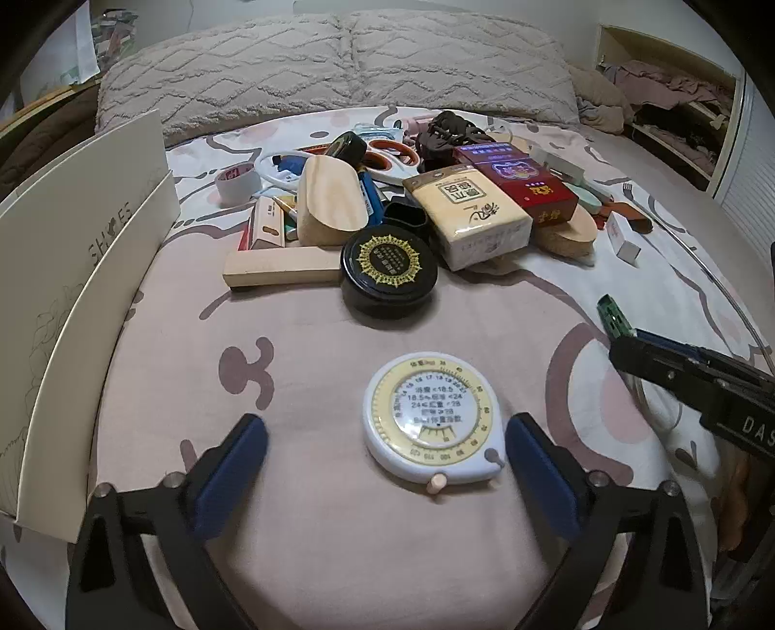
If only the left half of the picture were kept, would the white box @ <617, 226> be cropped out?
yes

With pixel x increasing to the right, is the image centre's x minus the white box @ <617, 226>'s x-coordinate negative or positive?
negative

